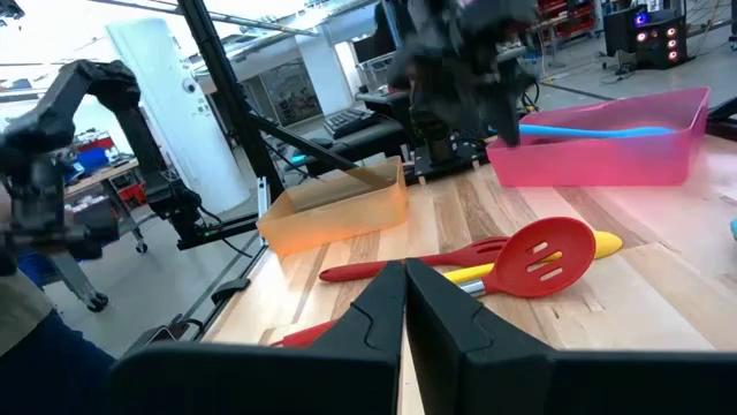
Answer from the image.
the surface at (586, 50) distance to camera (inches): 207.6
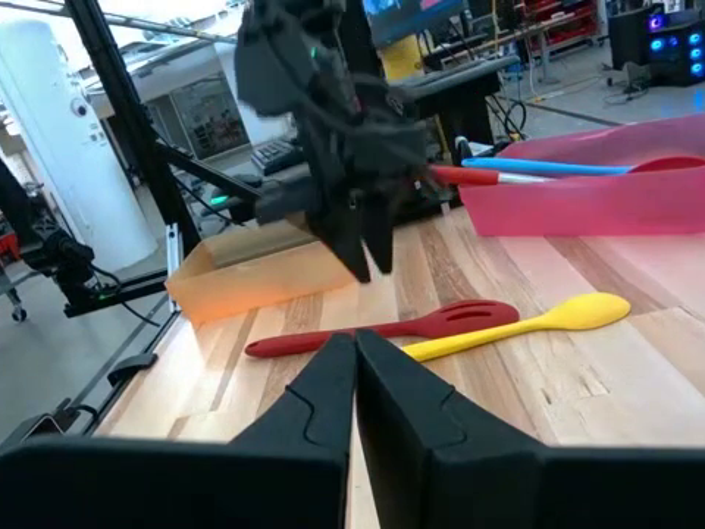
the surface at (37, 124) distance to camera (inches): 157.9
